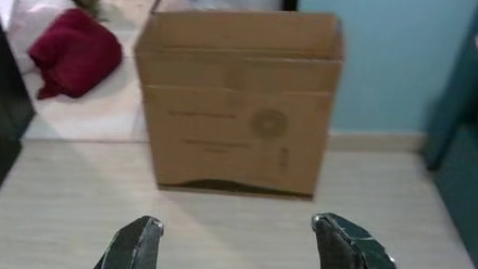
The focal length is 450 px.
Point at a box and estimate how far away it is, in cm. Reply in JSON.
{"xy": [238, 101], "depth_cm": 89.0}
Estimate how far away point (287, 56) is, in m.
0.965
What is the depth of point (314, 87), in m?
0.846
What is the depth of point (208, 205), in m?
1.061
